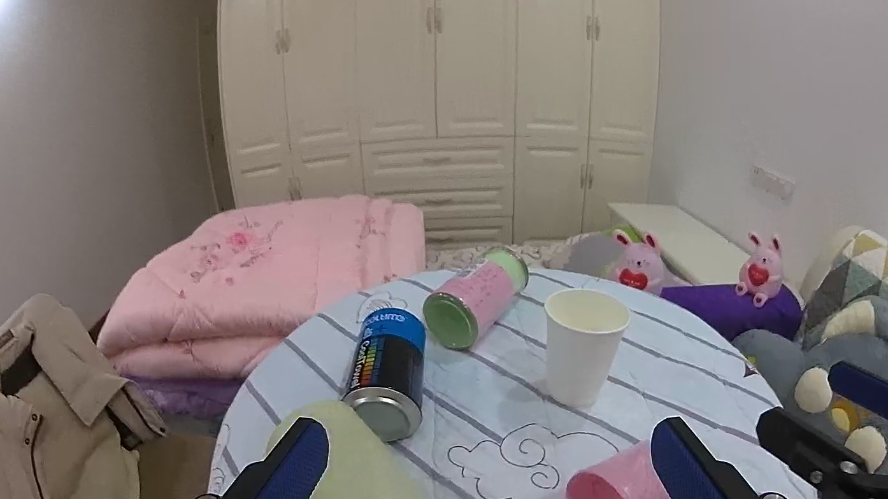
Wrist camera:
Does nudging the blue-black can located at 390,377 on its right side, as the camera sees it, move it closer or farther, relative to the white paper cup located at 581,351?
farther
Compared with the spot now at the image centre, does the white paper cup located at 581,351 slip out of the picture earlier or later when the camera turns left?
earlier
